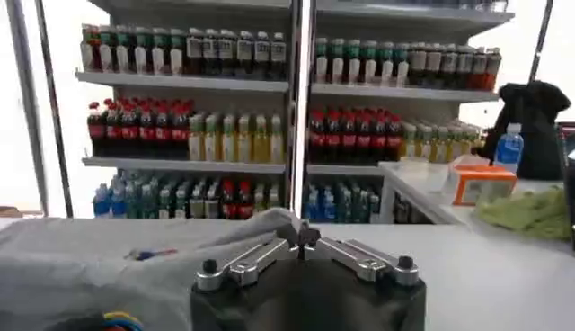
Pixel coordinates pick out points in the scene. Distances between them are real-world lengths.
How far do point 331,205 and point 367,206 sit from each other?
0.179 meters

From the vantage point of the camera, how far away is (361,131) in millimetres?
1352

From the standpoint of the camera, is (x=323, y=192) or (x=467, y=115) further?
(x=467, y=115)

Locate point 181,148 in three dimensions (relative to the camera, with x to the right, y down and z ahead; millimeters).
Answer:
(-493, -99, 1341)

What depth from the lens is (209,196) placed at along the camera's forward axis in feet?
4.460

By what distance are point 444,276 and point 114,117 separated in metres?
1.354

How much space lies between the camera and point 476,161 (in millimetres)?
820

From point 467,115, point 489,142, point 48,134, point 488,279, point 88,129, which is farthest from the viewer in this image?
point 48,134

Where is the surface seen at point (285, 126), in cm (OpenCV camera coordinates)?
(-2.7, -20.0, 134.5)

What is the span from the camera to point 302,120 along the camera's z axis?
1.163 metres

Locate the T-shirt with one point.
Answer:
(108, 260)

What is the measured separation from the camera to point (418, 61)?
1.308m

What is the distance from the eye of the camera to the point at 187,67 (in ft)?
4.233

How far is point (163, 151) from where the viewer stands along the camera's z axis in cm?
133.0

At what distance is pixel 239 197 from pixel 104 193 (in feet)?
2.044

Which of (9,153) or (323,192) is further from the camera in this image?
(9,153)

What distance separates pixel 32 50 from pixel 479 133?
2.521 meters

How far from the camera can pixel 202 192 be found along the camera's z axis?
1.399 metres
